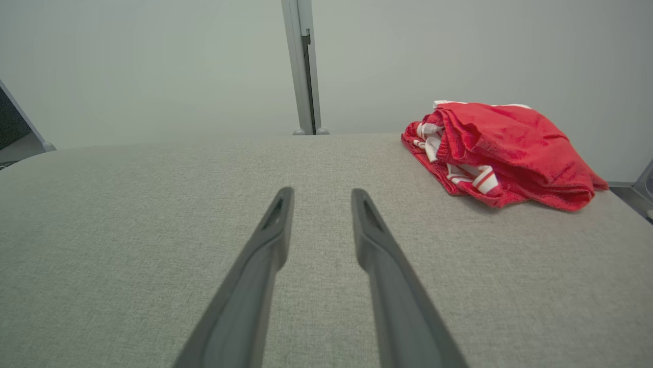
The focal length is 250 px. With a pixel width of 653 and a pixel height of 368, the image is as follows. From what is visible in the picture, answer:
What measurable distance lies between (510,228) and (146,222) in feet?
1.262

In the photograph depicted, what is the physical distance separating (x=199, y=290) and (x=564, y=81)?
33.34 inches

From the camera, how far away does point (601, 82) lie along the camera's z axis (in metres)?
0.563

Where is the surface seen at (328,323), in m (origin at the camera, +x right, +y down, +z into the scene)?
(0.003, 0.106, 0.181)

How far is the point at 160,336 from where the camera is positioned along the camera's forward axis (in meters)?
0.183

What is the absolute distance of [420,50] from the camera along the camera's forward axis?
58.7cm

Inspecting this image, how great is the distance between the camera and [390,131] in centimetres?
71.5

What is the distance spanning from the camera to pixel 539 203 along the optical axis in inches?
10.43

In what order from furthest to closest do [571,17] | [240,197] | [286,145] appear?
1. [571,17]
2. [286,145]
3. [240,197]

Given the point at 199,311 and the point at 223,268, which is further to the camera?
the point at 223,268

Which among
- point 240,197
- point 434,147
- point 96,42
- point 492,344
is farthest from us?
point 96,42

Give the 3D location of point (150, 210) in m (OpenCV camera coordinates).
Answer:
(-0.207, 0.037, 0.292)

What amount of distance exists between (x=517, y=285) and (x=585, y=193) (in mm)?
142

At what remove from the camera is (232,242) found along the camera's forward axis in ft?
0.798

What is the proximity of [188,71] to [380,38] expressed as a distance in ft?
1.681

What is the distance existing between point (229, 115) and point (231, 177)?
18.39 inches

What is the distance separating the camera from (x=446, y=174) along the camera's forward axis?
29.4 centimetres

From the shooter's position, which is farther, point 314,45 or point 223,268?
point 314,45

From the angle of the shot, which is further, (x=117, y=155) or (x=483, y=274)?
(x=117, y=155)

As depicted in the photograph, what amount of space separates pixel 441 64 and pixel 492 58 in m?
0.115

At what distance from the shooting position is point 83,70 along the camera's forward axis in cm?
70.2

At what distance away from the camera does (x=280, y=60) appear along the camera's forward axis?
0.633 m

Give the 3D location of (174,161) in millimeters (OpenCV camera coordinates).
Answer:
(-239, -29, 394)
